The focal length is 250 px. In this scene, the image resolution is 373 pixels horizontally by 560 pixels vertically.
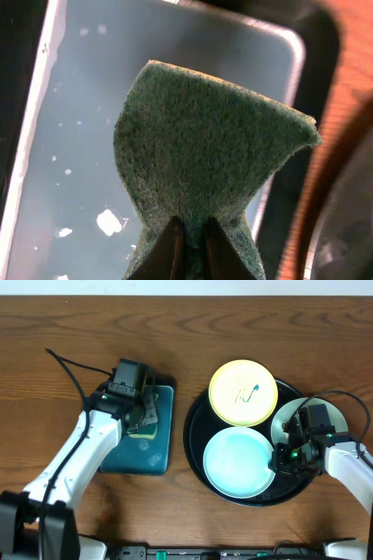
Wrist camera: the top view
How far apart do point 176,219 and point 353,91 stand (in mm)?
183

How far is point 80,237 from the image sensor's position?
18.1cm

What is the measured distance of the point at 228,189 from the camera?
89 mm

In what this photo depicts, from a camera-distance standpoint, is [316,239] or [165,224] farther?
[316,239]

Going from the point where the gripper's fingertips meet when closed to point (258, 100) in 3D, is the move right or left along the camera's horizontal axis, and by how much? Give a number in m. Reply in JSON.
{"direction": "right", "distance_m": 0.023}

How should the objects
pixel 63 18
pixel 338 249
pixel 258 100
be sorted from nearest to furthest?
pixel 258 100
pixel 63 18
pixel 338 249

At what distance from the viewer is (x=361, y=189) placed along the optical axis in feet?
0.642

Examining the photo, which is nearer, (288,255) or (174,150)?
(174,150)

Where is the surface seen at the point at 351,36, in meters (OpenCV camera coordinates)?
(0.128, -0.080, 0.190)

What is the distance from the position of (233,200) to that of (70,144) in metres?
0.129

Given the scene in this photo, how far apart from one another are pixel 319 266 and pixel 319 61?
16.0 cm

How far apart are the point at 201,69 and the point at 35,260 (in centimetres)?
17.8

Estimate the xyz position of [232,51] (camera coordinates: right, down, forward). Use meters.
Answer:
(0.033, -0.063, 0.179)

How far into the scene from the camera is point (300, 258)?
20.1cm

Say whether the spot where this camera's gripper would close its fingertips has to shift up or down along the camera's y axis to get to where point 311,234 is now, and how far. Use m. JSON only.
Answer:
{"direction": "down", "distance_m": 0.041}

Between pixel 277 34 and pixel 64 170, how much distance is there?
178 millimetres

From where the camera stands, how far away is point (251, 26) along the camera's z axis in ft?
0.584

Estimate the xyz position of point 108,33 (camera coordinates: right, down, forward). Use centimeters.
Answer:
(-5.2, -7.1, 16.9)

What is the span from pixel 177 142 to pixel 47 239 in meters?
0.147

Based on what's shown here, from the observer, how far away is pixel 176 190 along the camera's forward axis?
3.59 inches

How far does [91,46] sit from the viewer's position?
0.170 meters

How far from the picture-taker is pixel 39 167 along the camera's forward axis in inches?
6.85

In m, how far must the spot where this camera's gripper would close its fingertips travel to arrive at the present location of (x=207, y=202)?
0.014

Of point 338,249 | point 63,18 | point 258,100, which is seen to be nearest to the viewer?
point 258,100

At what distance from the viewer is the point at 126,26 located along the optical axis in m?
0.170

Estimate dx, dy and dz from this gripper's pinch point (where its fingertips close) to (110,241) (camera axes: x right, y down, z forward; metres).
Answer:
(-0.056, 0.039, 0.088)

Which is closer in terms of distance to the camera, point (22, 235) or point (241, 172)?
point (241, 172)
